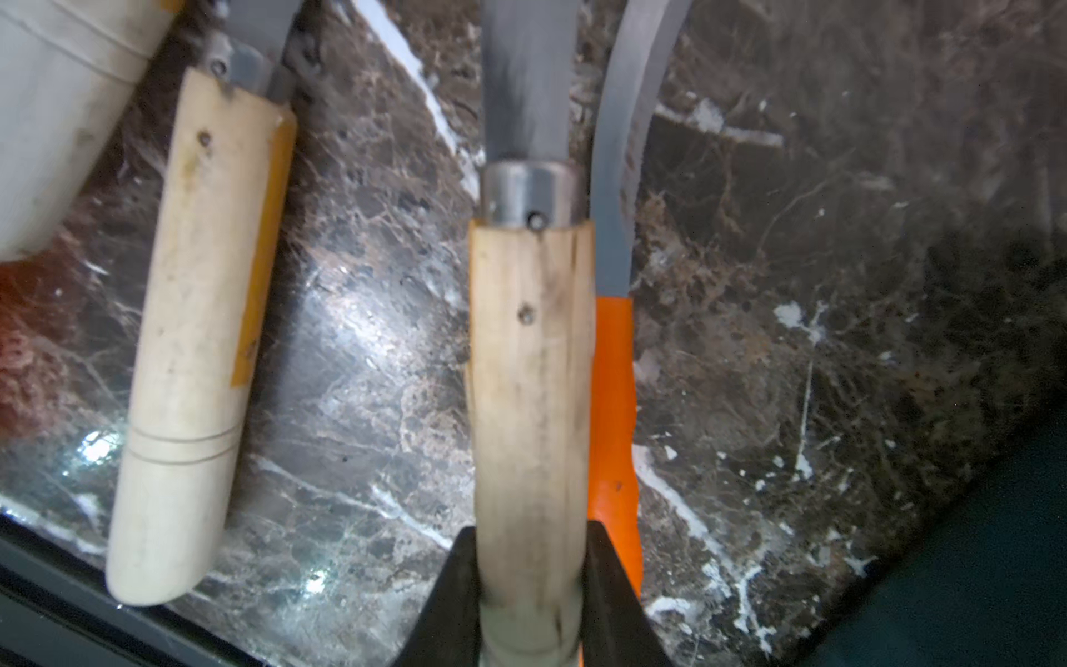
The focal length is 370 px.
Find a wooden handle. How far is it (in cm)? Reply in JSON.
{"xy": [235, 133], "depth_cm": 7.8}
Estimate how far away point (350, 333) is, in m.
0.110
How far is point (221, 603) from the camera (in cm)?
13.2
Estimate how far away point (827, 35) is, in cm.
10.1
